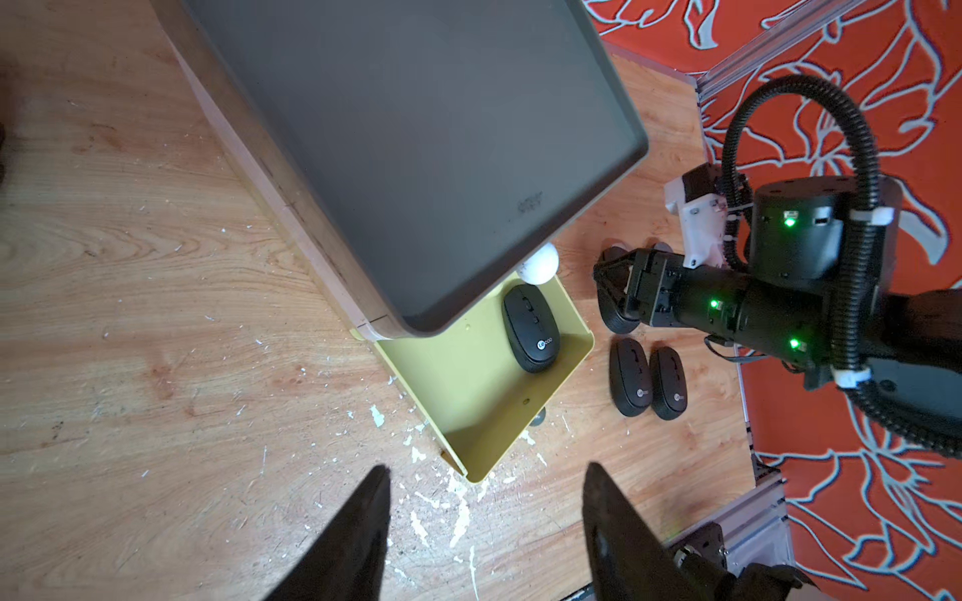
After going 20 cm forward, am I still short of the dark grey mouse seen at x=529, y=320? Yes.
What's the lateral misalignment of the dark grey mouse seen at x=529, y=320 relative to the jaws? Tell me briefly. From here, 5.1 cm right.
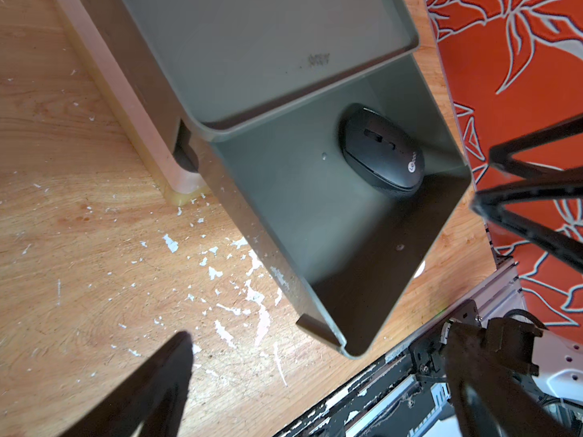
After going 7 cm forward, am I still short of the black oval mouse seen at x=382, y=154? Yes.
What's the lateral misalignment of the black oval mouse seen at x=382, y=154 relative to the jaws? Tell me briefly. From here, 5.8 cm right.
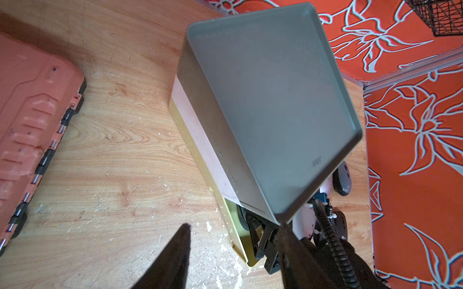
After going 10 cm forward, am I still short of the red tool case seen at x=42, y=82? Yes.
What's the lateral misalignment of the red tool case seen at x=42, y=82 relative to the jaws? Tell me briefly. From here, 25.0 cm left.
